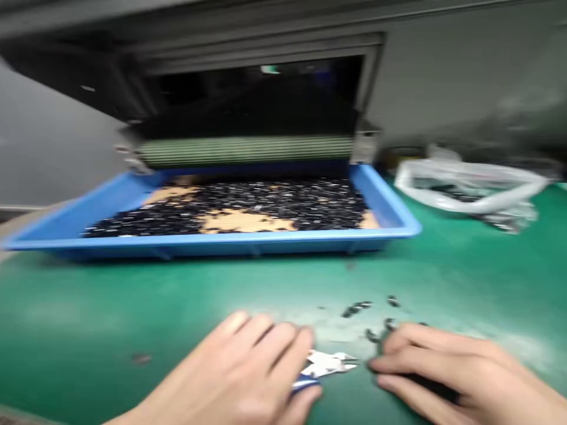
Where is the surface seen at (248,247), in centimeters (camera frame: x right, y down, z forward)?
(-5.0, 6.7, 27.1)

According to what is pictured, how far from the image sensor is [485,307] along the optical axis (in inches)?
8.13

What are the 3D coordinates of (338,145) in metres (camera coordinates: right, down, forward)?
(0.106, -0.173, 0.363)

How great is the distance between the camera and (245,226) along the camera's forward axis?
34.1 cm

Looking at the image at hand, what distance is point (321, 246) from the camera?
25.7 centimetres

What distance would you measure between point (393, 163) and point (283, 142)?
329mm

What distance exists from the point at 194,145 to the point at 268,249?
0.307m

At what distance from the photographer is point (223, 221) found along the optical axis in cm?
36.0

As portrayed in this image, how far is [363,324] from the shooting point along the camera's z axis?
0.664 ft

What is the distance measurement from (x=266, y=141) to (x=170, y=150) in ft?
0.637

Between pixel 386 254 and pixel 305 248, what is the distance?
0.403 ft

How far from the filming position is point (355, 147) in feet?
1.193

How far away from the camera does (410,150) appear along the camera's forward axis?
50.1 cm

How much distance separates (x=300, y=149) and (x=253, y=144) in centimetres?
9.2

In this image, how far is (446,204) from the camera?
0.323 meters

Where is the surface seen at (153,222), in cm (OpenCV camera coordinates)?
(-23.7, 2.6, 35.3)

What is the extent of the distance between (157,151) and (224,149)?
137 mm

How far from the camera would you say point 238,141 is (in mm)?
369
